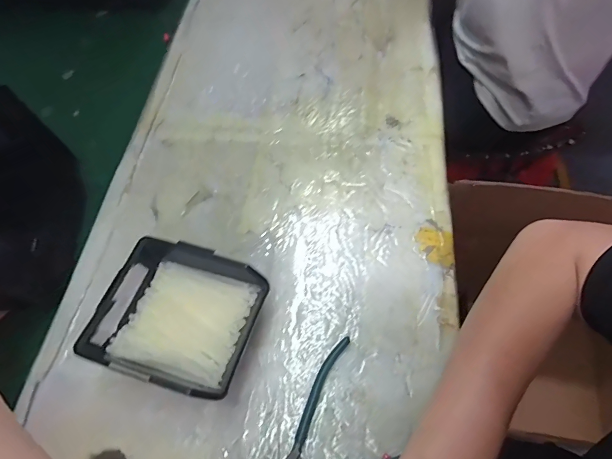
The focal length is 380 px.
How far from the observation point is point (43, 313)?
0.42 m

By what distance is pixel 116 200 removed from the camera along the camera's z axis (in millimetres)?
491

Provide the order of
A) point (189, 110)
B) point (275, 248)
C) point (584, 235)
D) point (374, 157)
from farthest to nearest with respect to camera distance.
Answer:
1. point (189, 110)
2. point (374, 157)
3. point (275, 248)
4. point (584, 235)

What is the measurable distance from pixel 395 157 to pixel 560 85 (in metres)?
0.44

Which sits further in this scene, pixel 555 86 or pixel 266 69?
pixel 555 86

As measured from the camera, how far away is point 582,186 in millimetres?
1314

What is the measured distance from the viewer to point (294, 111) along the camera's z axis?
0.54 m

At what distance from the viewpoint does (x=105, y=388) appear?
386mm

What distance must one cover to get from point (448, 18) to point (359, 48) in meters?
0.36

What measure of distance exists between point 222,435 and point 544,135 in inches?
33.92

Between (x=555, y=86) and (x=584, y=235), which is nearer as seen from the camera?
(x=584, y=235)

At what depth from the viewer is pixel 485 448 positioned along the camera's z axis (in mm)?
264

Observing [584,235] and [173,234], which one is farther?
[173,234]

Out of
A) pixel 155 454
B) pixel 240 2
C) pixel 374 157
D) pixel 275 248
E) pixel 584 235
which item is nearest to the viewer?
pixel 584 235

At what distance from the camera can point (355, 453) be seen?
34.1cm

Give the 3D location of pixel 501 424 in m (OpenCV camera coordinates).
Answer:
(0.145, 0.145, 0.273)

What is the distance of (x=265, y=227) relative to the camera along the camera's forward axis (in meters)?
0.46

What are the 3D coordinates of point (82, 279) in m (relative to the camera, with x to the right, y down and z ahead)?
(-0.248, 0.056, 0.448)

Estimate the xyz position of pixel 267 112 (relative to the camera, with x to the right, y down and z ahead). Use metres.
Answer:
(-0.053, -0.165, 0.543)

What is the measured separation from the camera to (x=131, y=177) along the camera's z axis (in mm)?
506

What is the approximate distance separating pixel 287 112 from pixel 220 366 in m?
0.34

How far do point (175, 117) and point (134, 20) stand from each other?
0.33 m

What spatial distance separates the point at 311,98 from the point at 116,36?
439 millimetres
